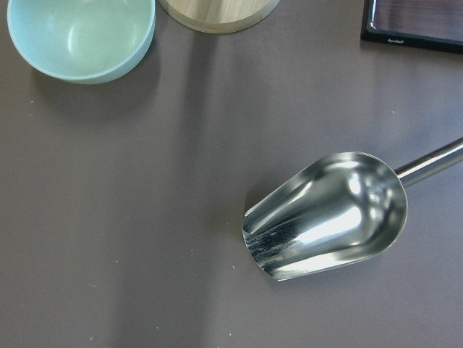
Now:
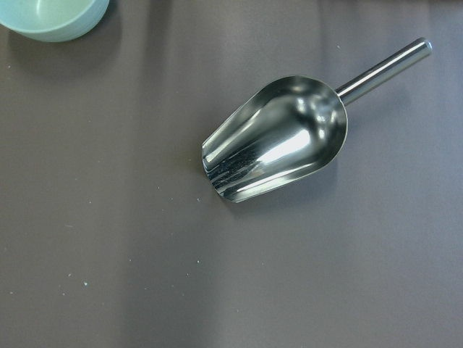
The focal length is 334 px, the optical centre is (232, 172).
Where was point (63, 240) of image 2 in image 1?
[85, 300]
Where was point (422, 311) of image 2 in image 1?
out of view
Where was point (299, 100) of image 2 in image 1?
[352, 175]
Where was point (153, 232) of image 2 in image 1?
[183, 299]
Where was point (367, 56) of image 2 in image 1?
[423, 125]
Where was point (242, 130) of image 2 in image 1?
[290, 202]
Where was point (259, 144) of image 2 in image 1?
[306, 218]
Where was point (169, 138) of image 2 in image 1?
[206, 197]
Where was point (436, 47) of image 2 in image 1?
out of view
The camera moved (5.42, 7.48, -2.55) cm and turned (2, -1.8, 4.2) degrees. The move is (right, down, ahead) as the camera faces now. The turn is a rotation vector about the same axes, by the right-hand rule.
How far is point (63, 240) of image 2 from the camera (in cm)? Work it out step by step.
In image 1: (85, 300)
Lens distortion: small
Without the rotation = (85, 300) rotated by (-2, 1.8, -4.2) degrees = (105, 322)
Parallax in y = 322 − 240 = 82 px
Pixels from centre = 322 − 172 = 150 px
Depth = (focal length × move down − pixels from centre × move ahead) / parallax = (334 × 7.48 − 150 × (-2.55)) / 82 = (2498.32 − (-382.5)) / 82 = 2880.82 / 82 = 35.1 cm
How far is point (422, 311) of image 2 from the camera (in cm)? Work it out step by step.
In image 1: out of view, so can't triangulate
Estimated depth ≈ 31.9 cm
